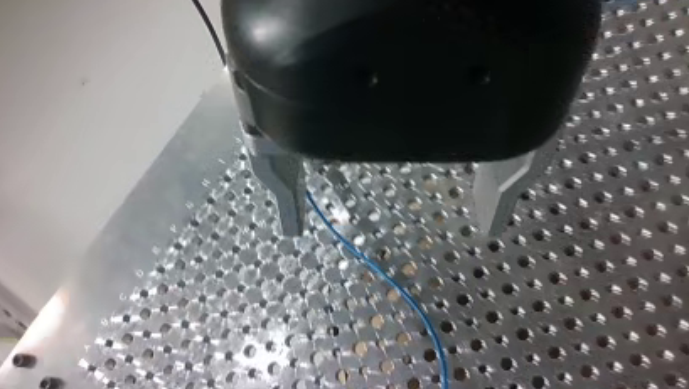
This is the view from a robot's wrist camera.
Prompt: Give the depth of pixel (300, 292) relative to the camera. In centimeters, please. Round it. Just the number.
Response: 34

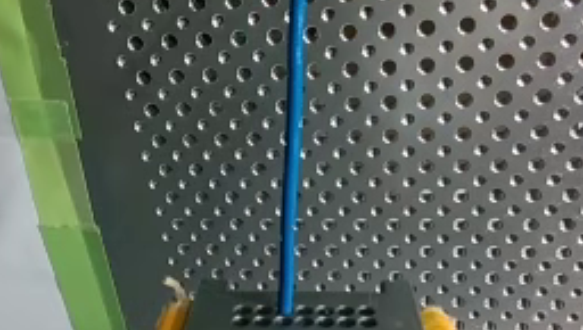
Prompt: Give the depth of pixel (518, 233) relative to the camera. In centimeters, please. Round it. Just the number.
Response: 41

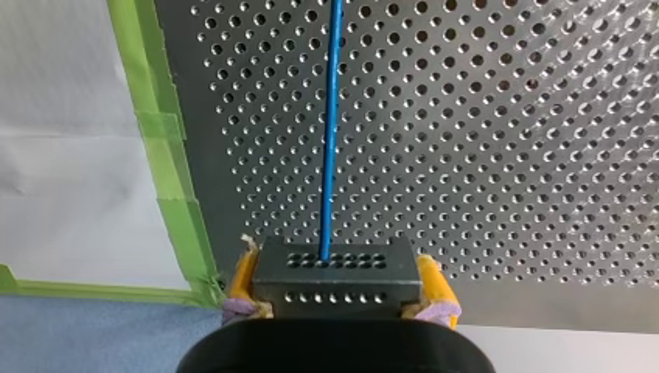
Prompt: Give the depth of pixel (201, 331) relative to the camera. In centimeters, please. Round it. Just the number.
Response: 63

